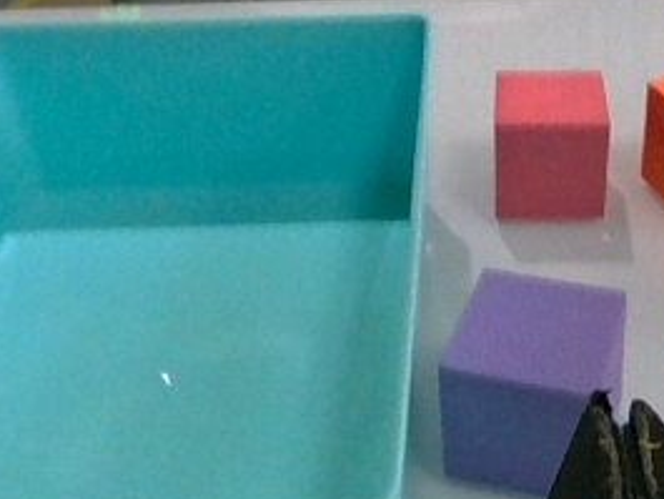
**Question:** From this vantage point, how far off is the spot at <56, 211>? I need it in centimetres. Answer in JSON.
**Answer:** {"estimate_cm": 57.6}

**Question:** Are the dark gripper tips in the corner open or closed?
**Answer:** They look nearly closed, with only a narrow gap between the tips.

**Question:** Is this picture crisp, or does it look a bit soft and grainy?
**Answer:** It looks a bit soft and grainy, though the main objects are still easy to make out.

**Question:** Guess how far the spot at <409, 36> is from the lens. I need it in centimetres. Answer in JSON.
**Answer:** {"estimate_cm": 50.0}

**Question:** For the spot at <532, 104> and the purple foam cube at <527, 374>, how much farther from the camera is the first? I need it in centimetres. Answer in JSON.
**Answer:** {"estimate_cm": 15.8}

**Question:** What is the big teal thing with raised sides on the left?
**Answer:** It is an open teal bin or tray.

